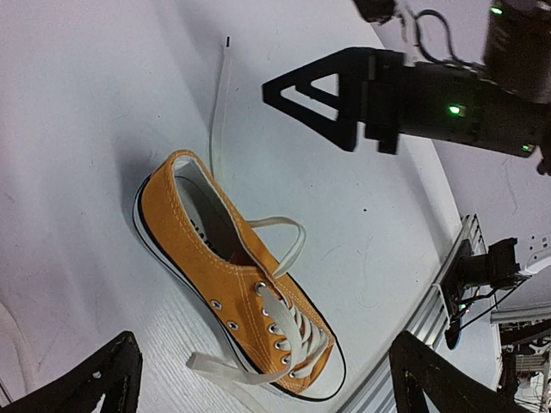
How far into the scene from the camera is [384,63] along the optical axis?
0.156 m

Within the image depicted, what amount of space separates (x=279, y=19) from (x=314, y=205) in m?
0.290

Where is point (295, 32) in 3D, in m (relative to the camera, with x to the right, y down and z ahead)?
(0.042, -0.259, 0.398)

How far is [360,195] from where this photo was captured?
37.6 centimetres

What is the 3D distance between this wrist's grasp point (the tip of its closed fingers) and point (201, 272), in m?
0.096

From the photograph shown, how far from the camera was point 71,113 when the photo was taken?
196 millimetres

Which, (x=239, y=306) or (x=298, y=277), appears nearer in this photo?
(x=239, y=306)

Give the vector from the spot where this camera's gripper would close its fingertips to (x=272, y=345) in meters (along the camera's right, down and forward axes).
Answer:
(0.003, 0.053, 0.101)

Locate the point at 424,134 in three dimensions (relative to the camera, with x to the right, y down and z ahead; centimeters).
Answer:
(10.9, -4.6, 18.0)

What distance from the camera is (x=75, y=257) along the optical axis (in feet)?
0.579

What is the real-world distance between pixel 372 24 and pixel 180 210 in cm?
69.6

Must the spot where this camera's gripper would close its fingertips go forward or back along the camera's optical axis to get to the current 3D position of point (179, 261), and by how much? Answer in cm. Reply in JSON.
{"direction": "forward", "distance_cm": 9.0}

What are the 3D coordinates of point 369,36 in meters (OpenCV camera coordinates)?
(0.231, -0.374, 0.568)

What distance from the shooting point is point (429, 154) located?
0.567 meters

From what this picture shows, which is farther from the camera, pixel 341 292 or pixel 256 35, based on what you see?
pixel 256 35

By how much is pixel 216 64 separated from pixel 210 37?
0.141 feet

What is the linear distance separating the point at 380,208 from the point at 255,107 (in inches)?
8.83

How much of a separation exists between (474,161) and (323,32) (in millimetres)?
447

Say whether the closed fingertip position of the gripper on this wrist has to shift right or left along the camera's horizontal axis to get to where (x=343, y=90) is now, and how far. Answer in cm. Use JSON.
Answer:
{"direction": "right", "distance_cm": 4.7}

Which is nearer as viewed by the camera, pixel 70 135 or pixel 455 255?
pixel 70 135

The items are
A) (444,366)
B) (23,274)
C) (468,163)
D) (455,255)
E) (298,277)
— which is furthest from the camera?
(468,163)

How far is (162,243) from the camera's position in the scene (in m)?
0.184

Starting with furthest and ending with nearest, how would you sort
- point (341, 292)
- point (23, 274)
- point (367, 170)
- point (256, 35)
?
point (367, 170), point (256, 35), point (341, 292), point (23, 274)

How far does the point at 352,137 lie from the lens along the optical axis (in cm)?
17.8

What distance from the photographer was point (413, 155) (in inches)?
20.19

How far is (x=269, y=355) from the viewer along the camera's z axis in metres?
0.197

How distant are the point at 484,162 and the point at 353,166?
417mm
